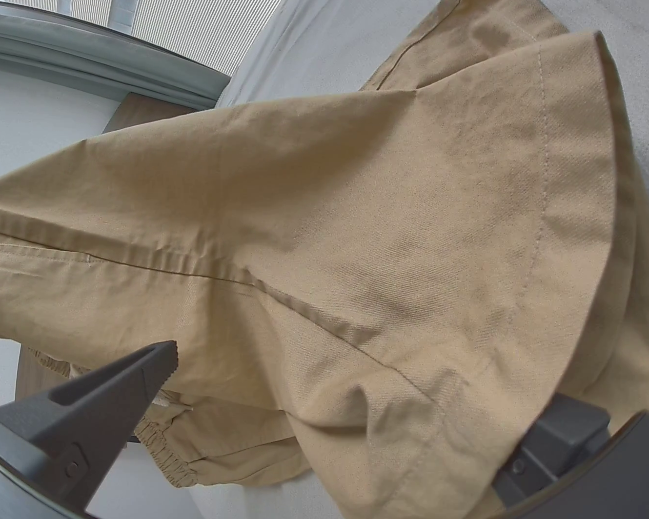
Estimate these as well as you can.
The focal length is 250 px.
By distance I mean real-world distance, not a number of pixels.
Euclidean pixel [212, 122]–pixel [271, 11] ... 118.4 cm
pixel [404, 147] depth from viewpoint ... 11.5 cm
pixel [324, 308] distance from lens ... 12.1 cm
